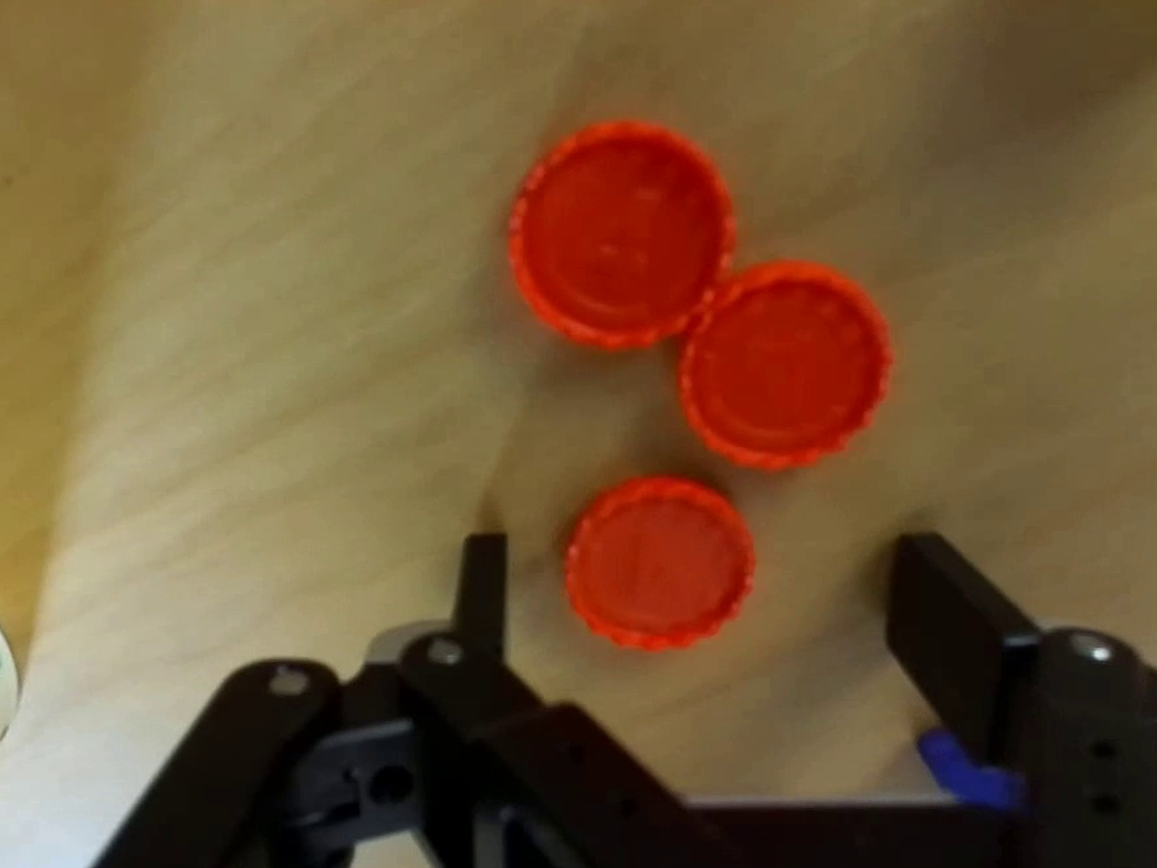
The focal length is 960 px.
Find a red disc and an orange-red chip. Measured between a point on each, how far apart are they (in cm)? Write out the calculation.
Red disc: at (624, 203), depth ≈ 13.4 cm
Orange-red chip: at (788, 344), depth ≈ 14.1 cm
Difference in the image plane ≈ 3.1 cm
Depth difference = 14.1 - 13.4 = 0.7 cm
Straight-line distance = √(difference in the image plane² + depth difference²) = √(3.1² + 0.7²) = 3.2 cm
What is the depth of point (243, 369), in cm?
15.1
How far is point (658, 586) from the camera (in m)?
0.162
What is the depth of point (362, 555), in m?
0.166
